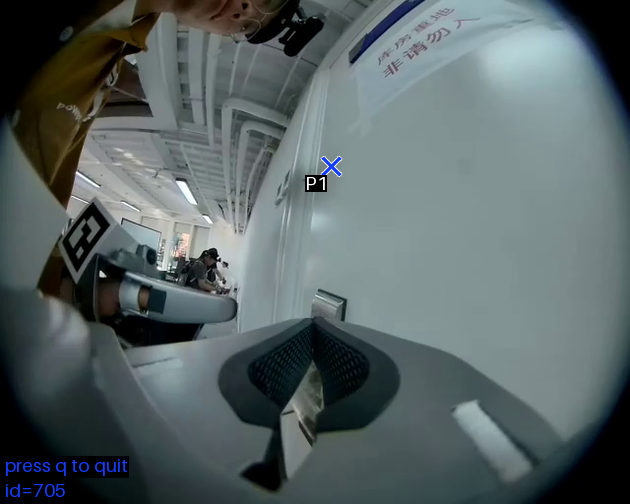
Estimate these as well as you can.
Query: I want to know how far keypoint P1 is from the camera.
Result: 11.8 inches
